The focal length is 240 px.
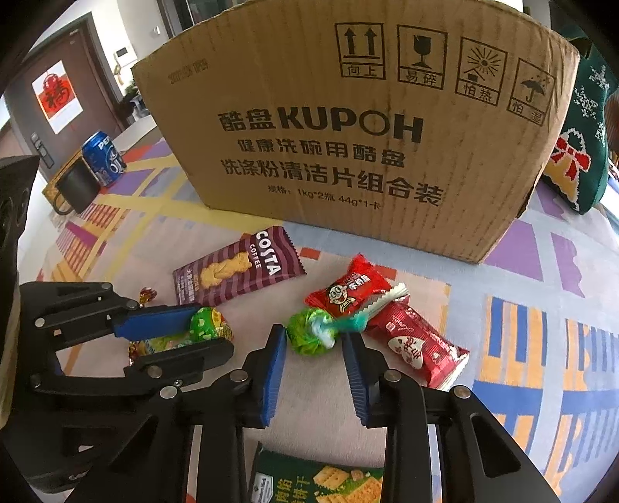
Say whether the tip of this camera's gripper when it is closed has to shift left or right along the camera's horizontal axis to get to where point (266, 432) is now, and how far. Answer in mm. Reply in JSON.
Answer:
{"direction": "left", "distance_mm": 26}

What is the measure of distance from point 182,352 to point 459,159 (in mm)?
149

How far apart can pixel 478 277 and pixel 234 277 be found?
0.529 ft

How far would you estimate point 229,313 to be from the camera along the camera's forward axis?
0.469ft

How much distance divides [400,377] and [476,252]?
9.7 cm

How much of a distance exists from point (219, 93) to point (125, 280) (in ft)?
0.610

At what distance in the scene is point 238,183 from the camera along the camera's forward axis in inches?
6.01

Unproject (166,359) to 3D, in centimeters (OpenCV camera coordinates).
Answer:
(-6.5, 4.1, 8.5)

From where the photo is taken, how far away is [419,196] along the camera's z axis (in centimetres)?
10.7

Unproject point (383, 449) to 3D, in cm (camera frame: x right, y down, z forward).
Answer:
(3.5, 9.2, 9.1)

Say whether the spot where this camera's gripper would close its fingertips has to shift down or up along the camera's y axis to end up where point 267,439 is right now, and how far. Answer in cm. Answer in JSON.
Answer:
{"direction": "down", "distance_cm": 5.5}

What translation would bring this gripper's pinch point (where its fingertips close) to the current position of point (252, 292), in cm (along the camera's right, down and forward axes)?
(-4.0, -2.0, 1.9)

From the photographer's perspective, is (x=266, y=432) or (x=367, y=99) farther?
(x=266, y=432)

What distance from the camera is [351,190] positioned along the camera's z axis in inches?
4.84

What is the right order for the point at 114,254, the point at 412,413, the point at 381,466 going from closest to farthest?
the point at 412,413, the point at 381,466, the point at 114,254

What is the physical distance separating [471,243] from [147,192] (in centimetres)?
35.3

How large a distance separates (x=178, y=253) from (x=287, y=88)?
6.16 inches

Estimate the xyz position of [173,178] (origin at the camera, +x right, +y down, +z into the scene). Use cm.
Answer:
(-17.9, -11.3, 25.4)

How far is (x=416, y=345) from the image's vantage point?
100 millimetres

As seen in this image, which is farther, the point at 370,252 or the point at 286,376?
the point at 370,252

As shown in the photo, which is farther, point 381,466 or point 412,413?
point 381,466

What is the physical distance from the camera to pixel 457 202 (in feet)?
0.323

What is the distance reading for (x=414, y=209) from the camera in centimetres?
11.6

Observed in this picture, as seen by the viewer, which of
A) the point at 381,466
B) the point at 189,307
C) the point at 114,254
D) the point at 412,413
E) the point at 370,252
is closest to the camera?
the point at 412,413

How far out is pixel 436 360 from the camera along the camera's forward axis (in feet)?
0.312

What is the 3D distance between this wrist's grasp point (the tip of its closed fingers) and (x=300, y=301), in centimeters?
2.1

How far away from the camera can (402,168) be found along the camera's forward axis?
3.85 inches
